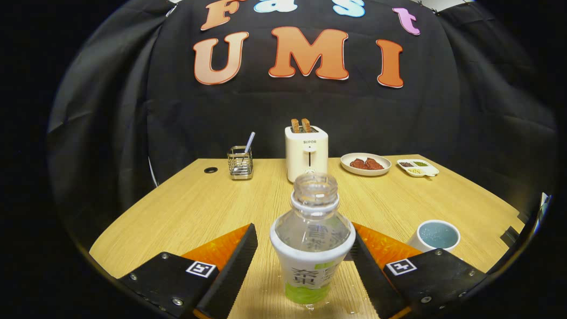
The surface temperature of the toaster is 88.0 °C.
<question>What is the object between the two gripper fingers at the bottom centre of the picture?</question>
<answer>It is a clear plastic bottle with a white and green label.</answer>
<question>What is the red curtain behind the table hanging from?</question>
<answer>The curtain is black, not red, and what it hangs from isn't clear.</answer>
<question>Quick sanity check: the wooden table near <179, 211> more than 30 inches out from the camera?</question>
<answer>No.</answer>
<question>How much distance separates the camera from the white toaster near <306, 151>? Use a full sentence.</question>
<answer>The white toaster near <306, 151> lies at roughly 18.1 inches from the camera.</answer>
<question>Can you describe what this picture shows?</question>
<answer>A gripper reaches toward a clear bottle on a wooden table that also holds a toaster with bread, a wire holder, a plate of food, a divided dish and a cup, with colourful letters on a black curtain behind.</answer>
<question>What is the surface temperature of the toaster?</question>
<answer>88.0 °C</answer>
